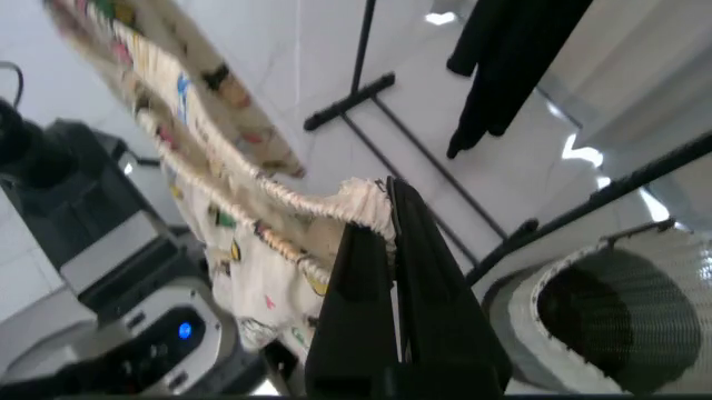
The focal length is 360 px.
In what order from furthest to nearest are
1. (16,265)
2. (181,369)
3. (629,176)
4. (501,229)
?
(501,229) > (16,265) > (629,176) > (181,369)

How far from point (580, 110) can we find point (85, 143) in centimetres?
142.8

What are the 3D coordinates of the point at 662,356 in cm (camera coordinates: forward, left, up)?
(82.0, -71.2, -35.9)

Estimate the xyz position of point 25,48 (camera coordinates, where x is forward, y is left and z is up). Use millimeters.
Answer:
(1165, 1081, 502)

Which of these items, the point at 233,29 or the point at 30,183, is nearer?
the point at 30,183

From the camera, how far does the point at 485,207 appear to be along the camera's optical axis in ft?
3.871

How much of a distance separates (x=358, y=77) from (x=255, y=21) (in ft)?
1.734

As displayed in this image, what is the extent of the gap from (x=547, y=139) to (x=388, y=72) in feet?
2.083

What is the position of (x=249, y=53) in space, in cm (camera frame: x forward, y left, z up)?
(130.1, 37.9, 53.5)

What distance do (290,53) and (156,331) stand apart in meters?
1.099

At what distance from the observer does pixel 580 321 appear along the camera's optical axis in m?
1.034

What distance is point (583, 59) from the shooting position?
115.4 cm

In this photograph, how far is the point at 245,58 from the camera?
1.290 meters

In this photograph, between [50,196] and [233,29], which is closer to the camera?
[50,196]

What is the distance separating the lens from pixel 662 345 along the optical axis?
840mm

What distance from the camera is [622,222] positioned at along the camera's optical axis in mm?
1218

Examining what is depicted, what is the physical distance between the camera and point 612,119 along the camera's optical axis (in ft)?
3.737

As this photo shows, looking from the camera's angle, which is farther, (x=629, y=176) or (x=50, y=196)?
(x=629, y=176)

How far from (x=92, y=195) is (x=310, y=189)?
0.656 m

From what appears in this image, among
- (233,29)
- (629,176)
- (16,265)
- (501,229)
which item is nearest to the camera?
(629,176)

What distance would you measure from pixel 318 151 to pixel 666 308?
101.8 cm

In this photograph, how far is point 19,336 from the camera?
2.039ft

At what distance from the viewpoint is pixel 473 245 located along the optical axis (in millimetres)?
1122
